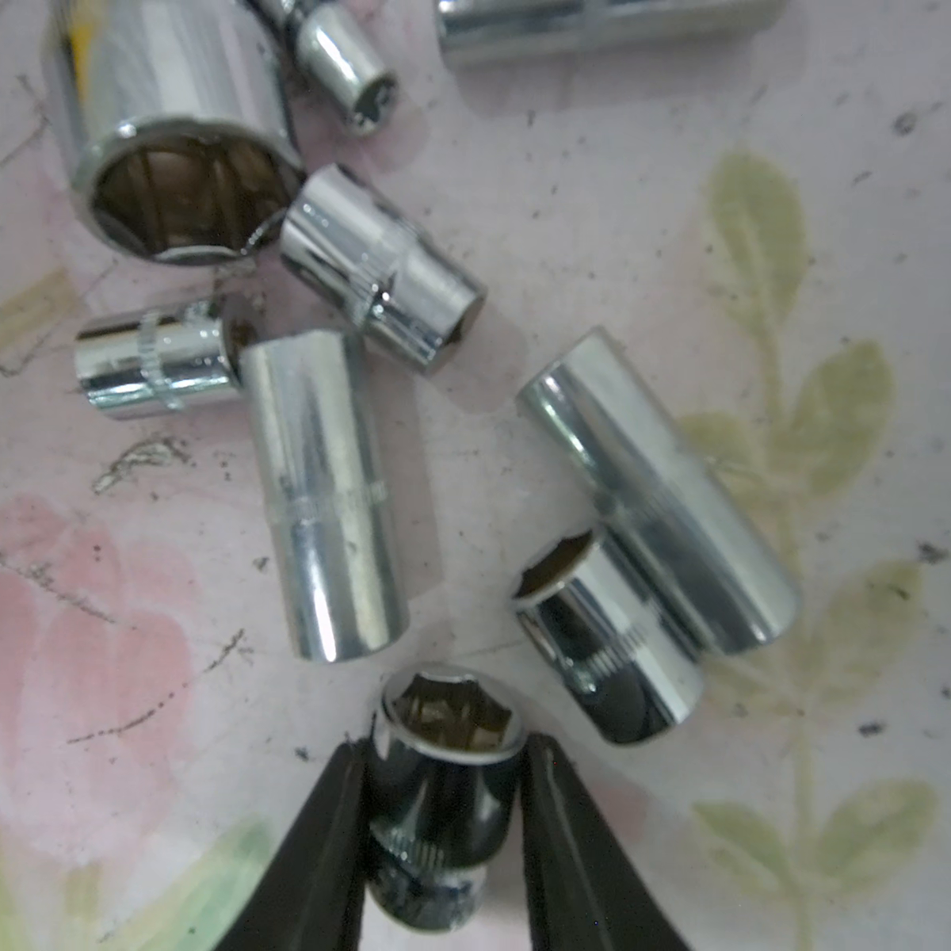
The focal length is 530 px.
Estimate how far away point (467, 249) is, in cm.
9.0
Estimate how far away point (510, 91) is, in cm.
8.7
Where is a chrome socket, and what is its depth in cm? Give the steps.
Position in the image: (359, 252)
Opposite edges: (296, 199), (460, 338)
Apparent size = sqrt((460 - 296)^2 + (338 - 199)^2) = 215 px
True size: about 3.0 cm
Depth = focal length * true size / apparent size = 530 * 3.0 / 215 = 7.4 cm
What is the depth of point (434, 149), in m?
0.089
